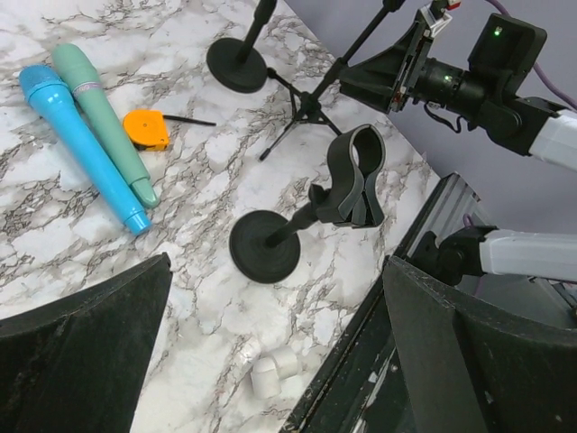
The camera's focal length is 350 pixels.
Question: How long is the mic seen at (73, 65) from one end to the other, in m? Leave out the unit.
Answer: 0.236

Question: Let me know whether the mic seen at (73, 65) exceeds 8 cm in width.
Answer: no

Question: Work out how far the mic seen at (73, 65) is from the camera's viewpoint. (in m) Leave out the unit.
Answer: 0.441

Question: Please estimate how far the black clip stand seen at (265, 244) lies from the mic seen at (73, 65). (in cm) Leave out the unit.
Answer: 33.7

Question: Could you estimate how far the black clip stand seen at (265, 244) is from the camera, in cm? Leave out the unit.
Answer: 50.7

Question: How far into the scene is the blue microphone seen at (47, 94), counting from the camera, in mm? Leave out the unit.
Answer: 412

